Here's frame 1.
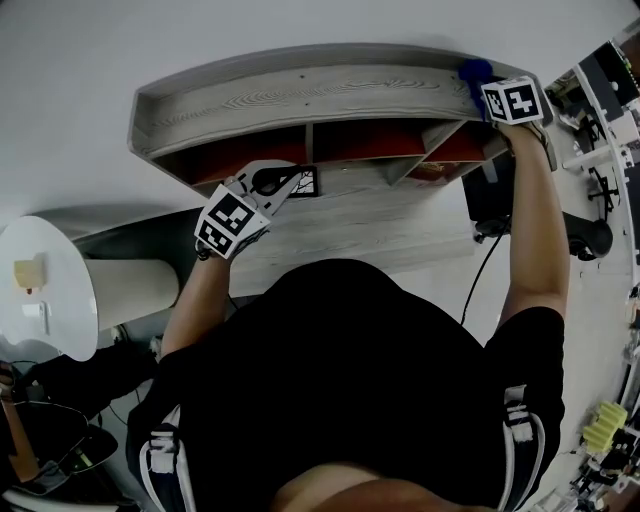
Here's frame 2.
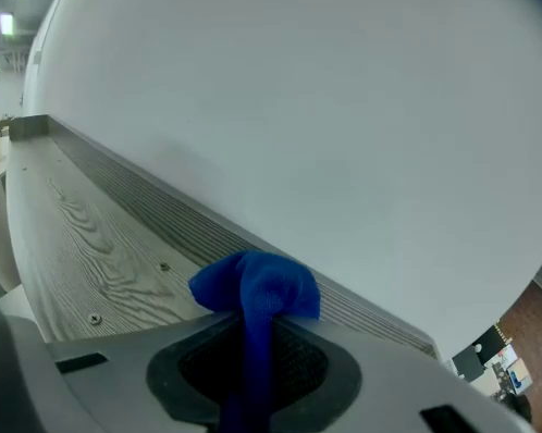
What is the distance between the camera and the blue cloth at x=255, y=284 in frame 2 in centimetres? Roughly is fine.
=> 10 centimetres
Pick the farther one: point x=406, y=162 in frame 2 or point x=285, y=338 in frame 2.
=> point x=406, y=162 in frame 2
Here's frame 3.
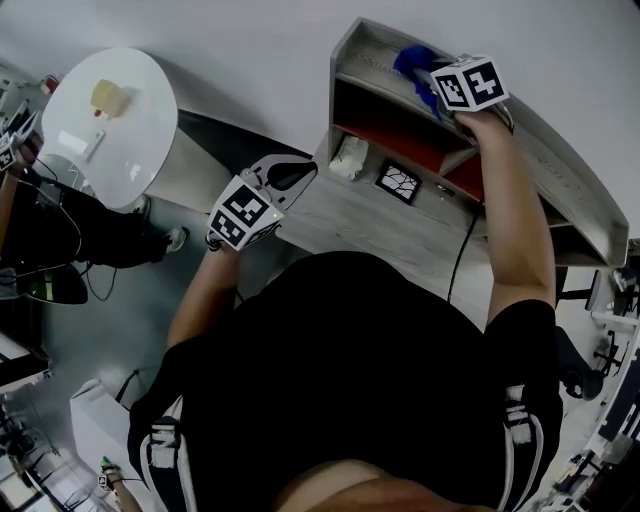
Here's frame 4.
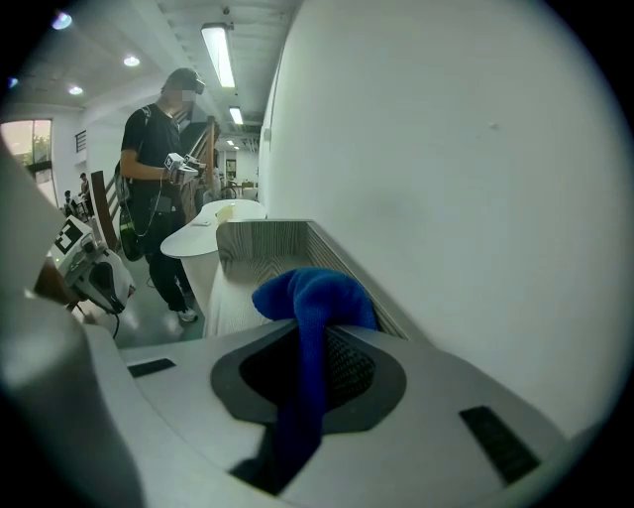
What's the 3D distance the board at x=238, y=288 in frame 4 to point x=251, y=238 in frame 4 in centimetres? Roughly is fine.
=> 7 centimetres
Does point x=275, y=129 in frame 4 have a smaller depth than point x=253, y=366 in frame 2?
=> no
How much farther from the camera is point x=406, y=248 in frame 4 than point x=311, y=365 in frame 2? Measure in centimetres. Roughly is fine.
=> 3 centimetres
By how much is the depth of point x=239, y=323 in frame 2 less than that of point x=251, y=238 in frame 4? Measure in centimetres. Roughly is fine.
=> 11 centimetres
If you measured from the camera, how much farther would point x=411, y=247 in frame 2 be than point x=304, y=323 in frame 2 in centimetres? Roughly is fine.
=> 20 centimetres
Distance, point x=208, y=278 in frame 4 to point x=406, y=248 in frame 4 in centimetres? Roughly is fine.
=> 88 centimetres
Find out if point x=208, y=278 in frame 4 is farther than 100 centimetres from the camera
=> no
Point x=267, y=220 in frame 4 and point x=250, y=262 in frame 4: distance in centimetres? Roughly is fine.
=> 6 centimetres
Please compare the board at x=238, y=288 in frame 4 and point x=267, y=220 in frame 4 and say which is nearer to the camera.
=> the board at x=238, y=288 in frame 4
